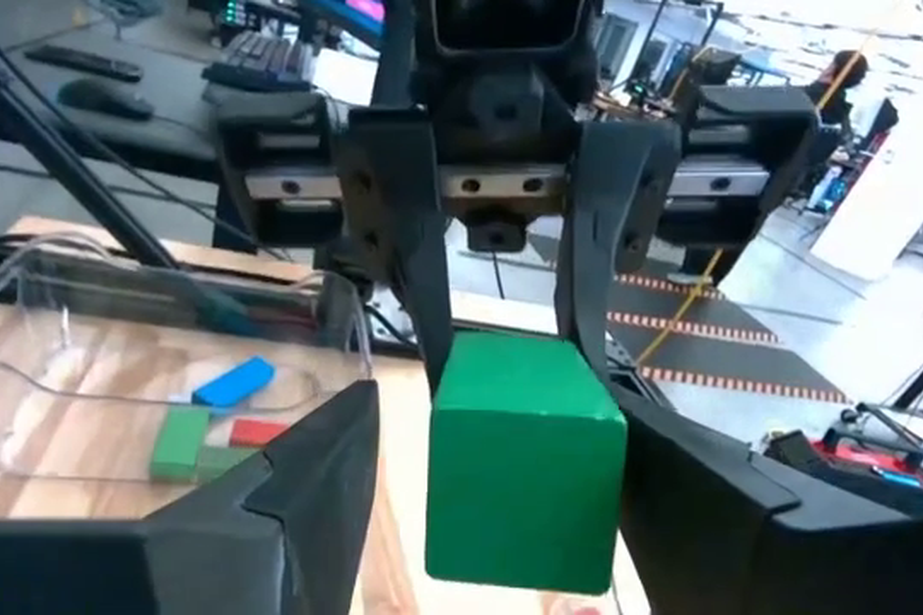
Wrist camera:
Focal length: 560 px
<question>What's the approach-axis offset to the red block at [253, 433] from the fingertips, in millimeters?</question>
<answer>Around 285 mm forward.</answer>
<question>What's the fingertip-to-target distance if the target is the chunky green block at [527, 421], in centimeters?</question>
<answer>It's 2.6 cm.</answer>
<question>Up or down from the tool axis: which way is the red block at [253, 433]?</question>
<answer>Go down.</answer>
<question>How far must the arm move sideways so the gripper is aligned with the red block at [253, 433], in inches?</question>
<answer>That's 6.3 in left.</answer>
